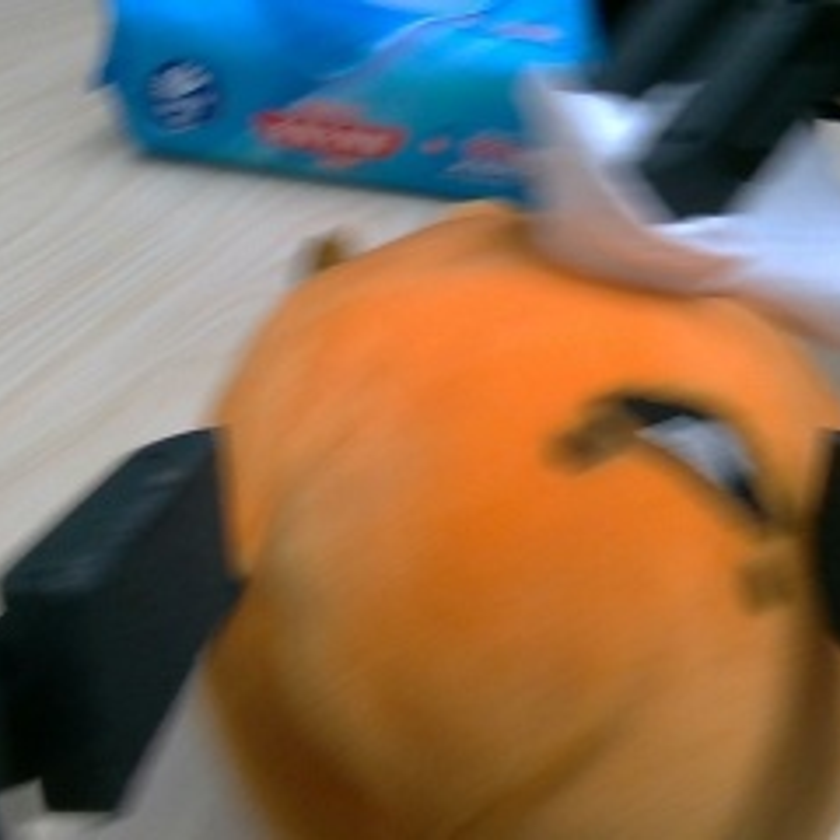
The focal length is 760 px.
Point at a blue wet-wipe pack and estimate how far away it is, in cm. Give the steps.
Location: (351, 92)
Opposite edges: (117, 99), (512, 99)
Span in the image = 512 − 117 = 395 px
True span ≈ 16.5 cm
Distance from the camera = focal length × true span / span in the image = 760 × 16.5 / 395 = 31.7 cm
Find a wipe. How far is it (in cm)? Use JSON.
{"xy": [803, 253], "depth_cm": 12.7}
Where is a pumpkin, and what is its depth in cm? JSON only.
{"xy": [526, 656], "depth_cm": 8.3}
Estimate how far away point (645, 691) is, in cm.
8.3
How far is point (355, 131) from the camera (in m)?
0.307
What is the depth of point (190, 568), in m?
0.076
